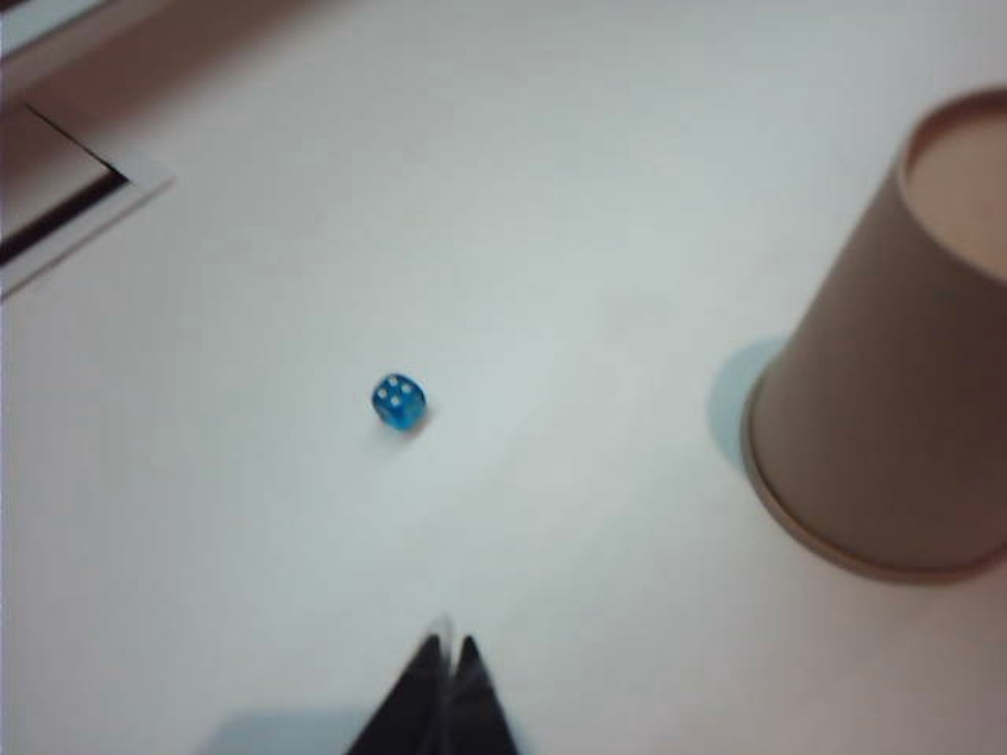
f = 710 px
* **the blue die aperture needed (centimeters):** 1.5
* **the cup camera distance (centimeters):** 14.2
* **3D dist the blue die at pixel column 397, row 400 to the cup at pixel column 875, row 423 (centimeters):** 12.1
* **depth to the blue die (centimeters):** 20.3
